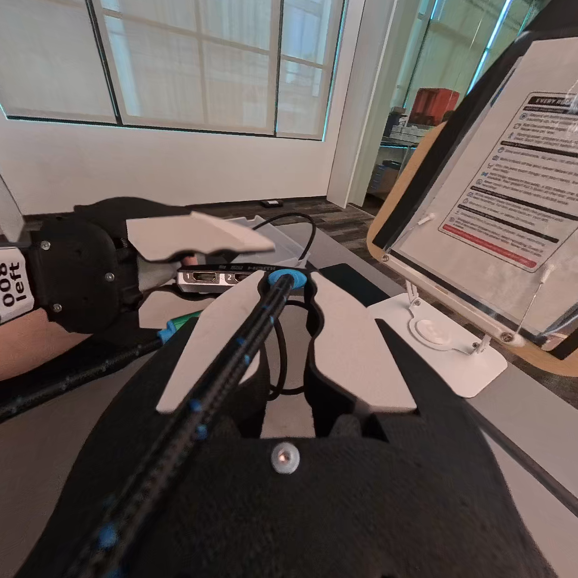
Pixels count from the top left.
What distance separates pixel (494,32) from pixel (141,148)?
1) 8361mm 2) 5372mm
2)
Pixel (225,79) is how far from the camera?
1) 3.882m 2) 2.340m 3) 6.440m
2)
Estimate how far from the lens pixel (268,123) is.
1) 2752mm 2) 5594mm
1)
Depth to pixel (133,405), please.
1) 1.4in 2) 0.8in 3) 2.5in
3)
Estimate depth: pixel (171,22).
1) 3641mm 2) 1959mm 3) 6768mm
2)
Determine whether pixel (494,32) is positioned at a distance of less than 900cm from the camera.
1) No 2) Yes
2)
